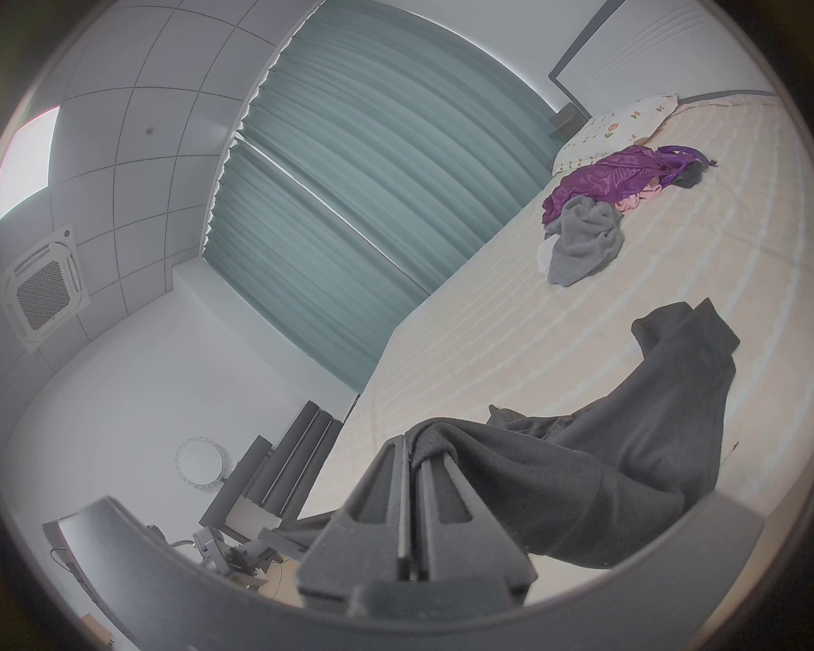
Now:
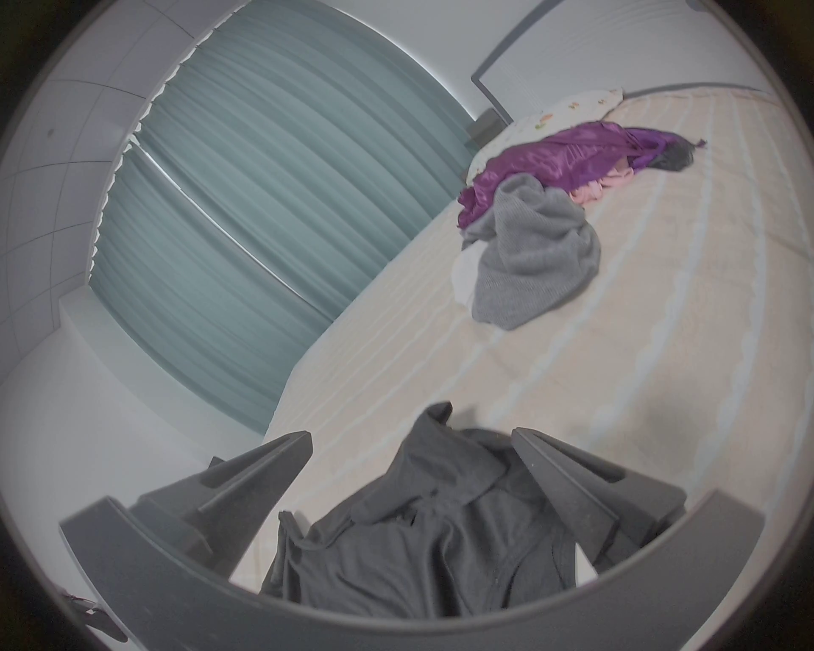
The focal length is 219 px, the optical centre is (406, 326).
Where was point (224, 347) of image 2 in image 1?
[332, 311]
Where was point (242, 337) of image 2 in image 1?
[350, 303]
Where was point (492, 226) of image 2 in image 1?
[560, 228]
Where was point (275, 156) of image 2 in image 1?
[380, 152]
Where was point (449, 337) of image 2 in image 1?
[533, 292]
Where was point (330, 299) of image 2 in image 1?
[428, 275]
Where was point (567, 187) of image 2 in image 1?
[613, 200]
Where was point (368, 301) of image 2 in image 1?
[468, 275]
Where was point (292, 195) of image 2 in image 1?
[397, 185]
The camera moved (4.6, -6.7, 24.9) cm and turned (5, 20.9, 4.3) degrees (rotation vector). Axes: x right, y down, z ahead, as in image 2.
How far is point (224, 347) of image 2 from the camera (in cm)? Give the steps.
Same point in image 1: (332, 311)
Lens distortion: too large to triangulate
Depth by eye: about 148.0 cm
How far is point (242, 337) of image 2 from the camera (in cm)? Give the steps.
Same point in image 1: (350, 303)
Lens distortion: too large to triangulate
Depth by eye: about 147.1 cm
